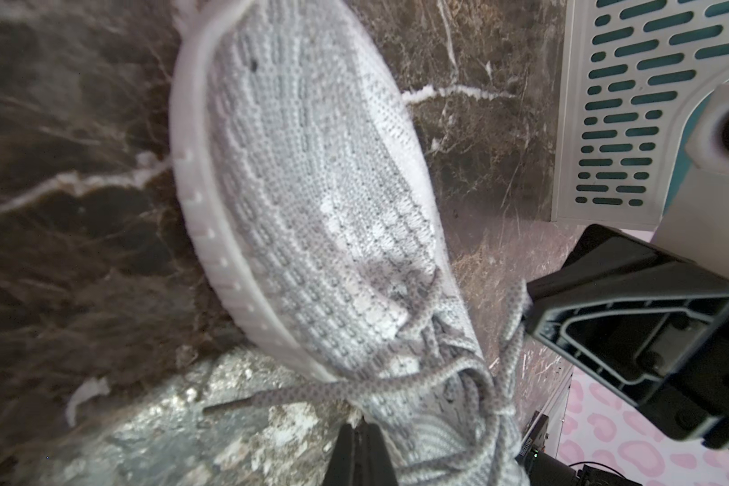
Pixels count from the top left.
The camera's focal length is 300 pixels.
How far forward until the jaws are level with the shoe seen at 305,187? around 0.021 metres
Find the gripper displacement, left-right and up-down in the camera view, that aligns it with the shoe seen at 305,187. left 0.015 metres; up 0.069 metres
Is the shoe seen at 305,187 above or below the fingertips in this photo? above
